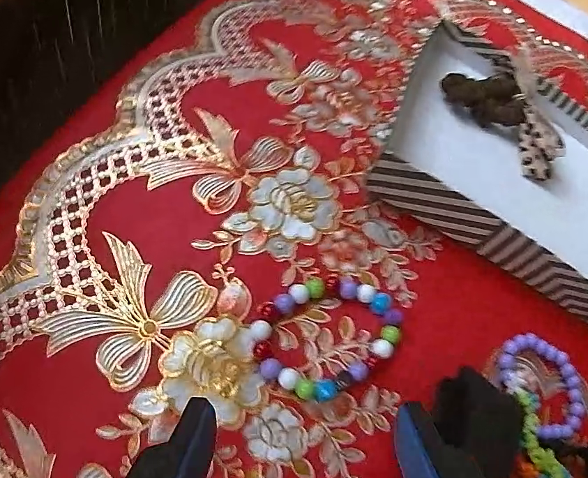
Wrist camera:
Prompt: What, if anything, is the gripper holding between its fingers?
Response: The gripper does not appear to be holding anything.

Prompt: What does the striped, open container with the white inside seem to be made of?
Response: It seems to be made of cardboard.

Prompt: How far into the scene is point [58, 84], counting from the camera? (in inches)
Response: Estimated at 14.7 inches.

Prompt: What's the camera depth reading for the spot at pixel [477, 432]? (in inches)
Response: About 6.7 inches from the camera.

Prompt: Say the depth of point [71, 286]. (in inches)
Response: Its depth is about 7.6 inches.

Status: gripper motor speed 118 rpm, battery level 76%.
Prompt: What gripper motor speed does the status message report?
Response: 118 rpm

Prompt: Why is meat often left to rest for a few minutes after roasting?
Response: Resting lets the juices settle back through the meat, so less runs out when it is cut.

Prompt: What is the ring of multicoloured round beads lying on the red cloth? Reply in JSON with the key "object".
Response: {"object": "beaded bracelet"}

